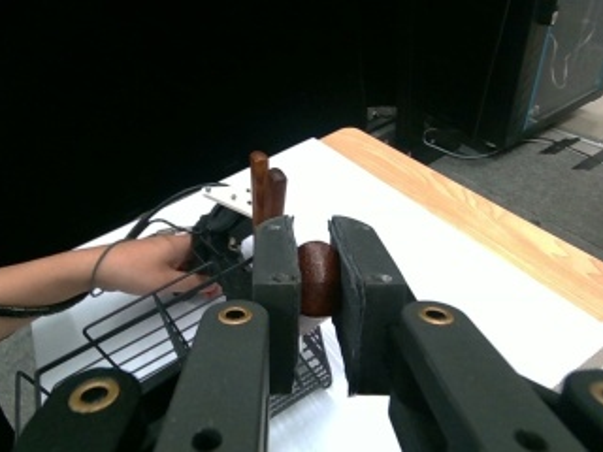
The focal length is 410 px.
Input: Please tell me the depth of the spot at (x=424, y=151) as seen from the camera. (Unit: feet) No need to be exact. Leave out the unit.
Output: 6
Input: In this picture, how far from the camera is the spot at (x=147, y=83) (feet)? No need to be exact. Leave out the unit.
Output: 3
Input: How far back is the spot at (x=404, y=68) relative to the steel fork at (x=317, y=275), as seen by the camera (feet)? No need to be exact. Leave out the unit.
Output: 5
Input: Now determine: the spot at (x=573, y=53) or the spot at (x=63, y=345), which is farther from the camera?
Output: spot at (x=573, y=53)
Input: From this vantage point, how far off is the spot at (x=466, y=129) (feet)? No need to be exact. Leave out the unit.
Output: 5
